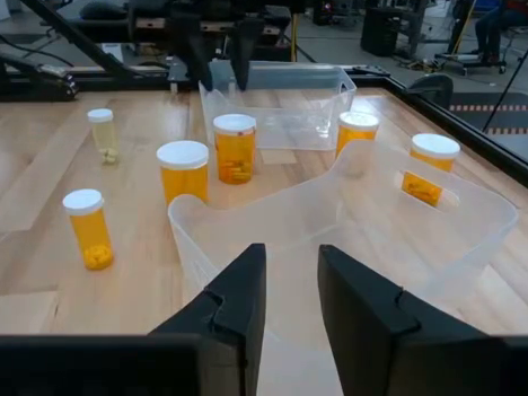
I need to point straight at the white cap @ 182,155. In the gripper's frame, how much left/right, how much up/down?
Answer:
The gripper should go 3.1 inches to the left and 0.9 inches down.
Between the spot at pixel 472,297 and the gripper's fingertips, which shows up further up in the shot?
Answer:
The gripper's fingertips are further up in the shot.
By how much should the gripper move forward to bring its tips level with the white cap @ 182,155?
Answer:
About 8.5 inches along the axis.
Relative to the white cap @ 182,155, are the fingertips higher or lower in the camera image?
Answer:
The fingertips are lower in the camera image.
